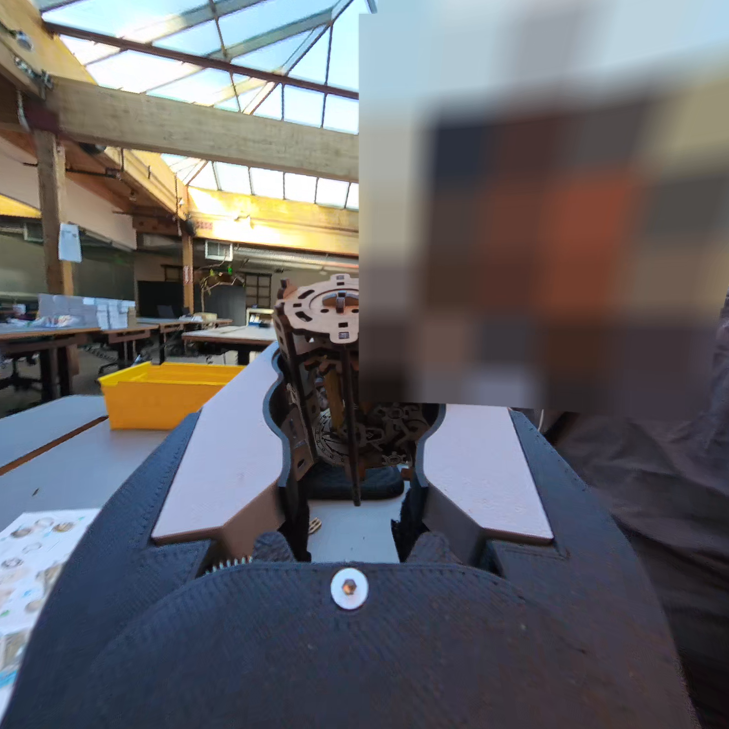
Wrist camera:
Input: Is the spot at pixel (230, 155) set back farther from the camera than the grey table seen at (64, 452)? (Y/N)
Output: Y
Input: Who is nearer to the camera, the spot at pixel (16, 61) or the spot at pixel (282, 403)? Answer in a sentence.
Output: Between the spot at pixel (16, 61) and the spot at pixel (282, 403), the lens is nearest to the spot at pixel (282, 403).
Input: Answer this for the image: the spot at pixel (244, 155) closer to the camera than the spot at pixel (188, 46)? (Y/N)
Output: Y
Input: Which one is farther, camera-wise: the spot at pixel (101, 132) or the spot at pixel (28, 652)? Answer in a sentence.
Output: Ranking the spot at pixel (101, 132) and the spot at pixel (28, 652) by depth, the farther comes out as the spot at pixel (101, 132).
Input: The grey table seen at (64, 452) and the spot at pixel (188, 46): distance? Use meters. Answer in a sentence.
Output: The estimated distance from the spot at pixel (188, 46) to the grey table seen at (64, 452) is 6.86 m.
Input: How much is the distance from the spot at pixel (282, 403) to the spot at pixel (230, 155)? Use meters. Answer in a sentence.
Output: The Euclidean distance from the spot at pixel (282, 403) to the spot at pixel (230, 155) measures 5.05 m.
